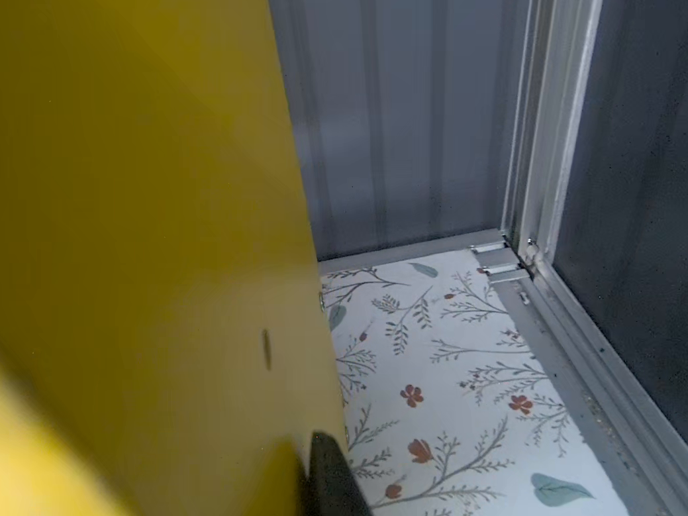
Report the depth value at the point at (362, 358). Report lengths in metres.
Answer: 0.396 metres.
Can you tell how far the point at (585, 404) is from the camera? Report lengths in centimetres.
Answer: 36.9 centimetres.
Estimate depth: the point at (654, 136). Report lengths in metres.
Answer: 0.313 metres.
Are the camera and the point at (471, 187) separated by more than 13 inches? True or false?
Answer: True.
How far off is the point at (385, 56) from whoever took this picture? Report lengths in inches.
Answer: 15.2 inches.
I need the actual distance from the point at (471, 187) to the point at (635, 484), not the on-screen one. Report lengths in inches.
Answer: 10.0 inches.
